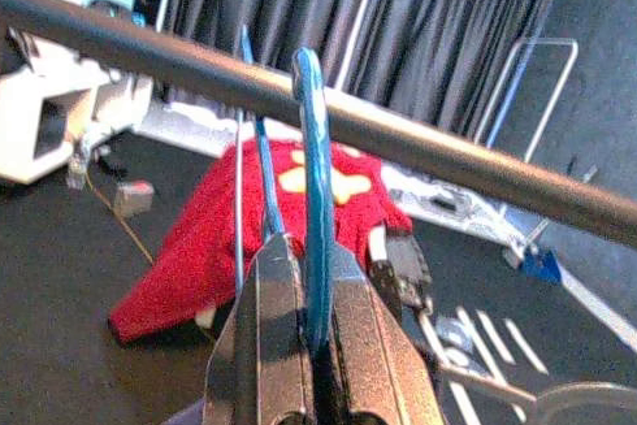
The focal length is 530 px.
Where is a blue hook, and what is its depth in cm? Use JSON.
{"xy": [317, 157], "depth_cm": 7.2}
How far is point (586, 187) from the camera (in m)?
0.174
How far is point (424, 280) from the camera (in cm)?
118.5
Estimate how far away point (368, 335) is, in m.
0.075
